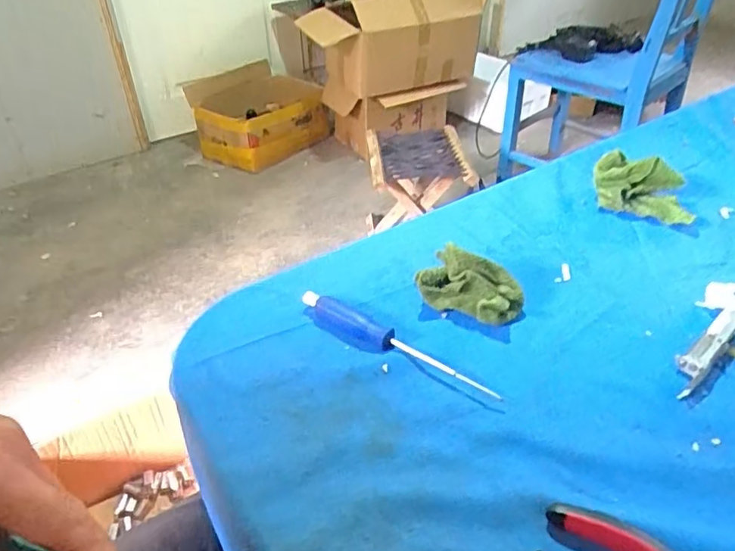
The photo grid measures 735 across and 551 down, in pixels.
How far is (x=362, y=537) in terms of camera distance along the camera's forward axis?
0.338 metres

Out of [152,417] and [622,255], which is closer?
[622,255]

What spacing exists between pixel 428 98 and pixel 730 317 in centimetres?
179.2

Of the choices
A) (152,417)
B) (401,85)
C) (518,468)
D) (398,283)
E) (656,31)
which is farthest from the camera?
(401,85)

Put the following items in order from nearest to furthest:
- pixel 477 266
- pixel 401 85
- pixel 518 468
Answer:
1. pixel 518 468
2. pixel 477 266
3. pixel 401 85

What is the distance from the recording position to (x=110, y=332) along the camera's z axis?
142.7cm

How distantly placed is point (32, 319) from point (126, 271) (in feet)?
0.890

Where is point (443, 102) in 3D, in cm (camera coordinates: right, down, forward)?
(29.7, -67.9, 221.7)

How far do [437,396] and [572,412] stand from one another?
9.7 centimetres

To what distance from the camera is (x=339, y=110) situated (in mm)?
2192

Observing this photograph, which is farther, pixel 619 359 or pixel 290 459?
pixel 619 359

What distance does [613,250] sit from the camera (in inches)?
22.63

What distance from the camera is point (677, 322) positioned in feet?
1.574

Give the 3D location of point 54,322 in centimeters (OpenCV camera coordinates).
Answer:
(-83.4, 12.4, 150.6)

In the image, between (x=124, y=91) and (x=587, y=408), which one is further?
(x=124, y=91)

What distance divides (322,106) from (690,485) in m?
2.039

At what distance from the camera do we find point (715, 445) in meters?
0.386

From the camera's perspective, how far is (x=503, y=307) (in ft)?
1.584

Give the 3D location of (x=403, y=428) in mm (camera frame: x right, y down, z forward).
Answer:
(25, 109, 402)

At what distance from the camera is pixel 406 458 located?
0.383 meters

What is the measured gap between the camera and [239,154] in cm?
204.3

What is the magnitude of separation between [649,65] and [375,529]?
1.552 m

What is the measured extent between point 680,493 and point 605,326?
0.157 metres
